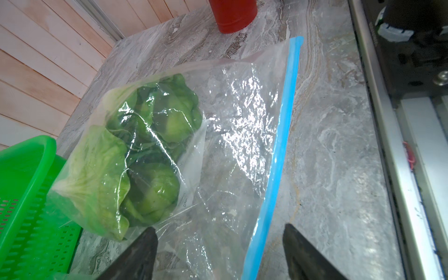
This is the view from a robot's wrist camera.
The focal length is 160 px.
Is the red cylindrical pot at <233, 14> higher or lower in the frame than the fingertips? The red cylindrical pot at <233, 14> is higher in the frame.
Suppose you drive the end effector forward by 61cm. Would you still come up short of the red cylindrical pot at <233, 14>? no
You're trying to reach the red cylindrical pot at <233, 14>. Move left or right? I'd say right.
